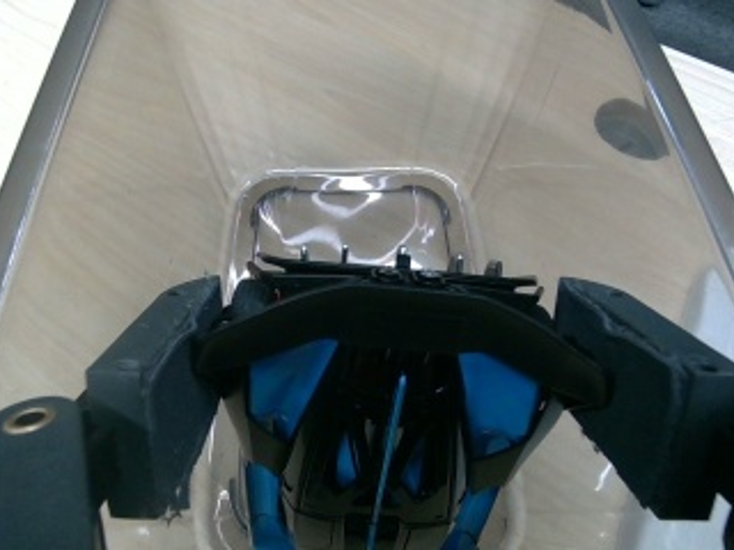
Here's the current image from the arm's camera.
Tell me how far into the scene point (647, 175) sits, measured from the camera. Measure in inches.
11.3
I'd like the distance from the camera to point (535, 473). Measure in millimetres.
209
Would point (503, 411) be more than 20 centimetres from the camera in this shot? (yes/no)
no
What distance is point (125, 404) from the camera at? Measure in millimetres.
62
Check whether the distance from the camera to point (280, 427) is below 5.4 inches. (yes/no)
yes
